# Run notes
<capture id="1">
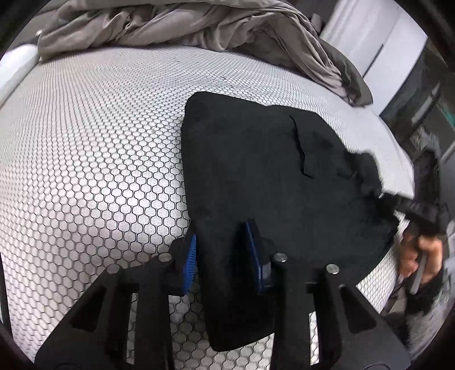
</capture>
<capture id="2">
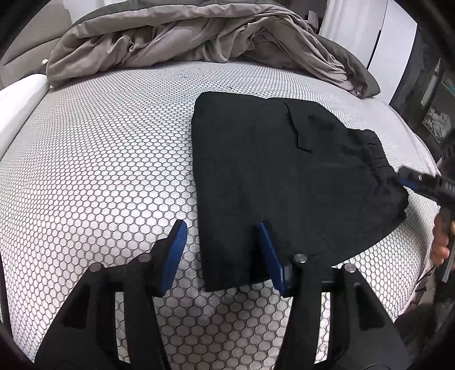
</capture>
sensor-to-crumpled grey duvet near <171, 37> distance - 36.7 centimeters
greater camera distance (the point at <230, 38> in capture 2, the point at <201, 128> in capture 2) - the point at <230, 38> in capture 2
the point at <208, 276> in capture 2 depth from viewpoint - 11.3 centimeters
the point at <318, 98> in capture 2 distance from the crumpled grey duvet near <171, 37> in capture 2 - 47.5 centimeters
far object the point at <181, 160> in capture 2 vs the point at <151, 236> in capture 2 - the point at <181, 160> in capture 2
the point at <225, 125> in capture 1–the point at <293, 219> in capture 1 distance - 12.2 centimeters
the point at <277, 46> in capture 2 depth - 49.7 centimeters
